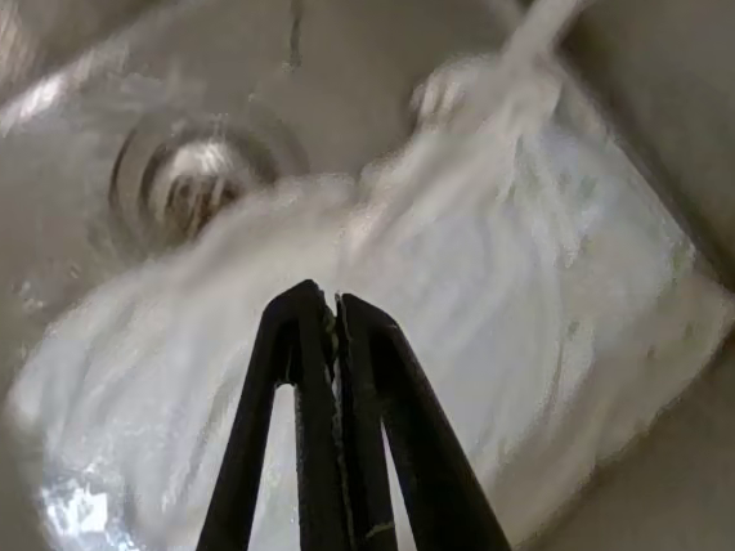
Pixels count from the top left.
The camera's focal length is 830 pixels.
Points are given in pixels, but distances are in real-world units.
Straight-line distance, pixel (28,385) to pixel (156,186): 139 mm.
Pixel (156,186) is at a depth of 488 mm.
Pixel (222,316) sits 463 mm from the camera.
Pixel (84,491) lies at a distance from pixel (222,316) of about 123 mm.
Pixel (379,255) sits 501 mm from the camera.
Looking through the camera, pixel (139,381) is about 442 mm away.
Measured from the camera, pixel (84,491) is 426 mm away.
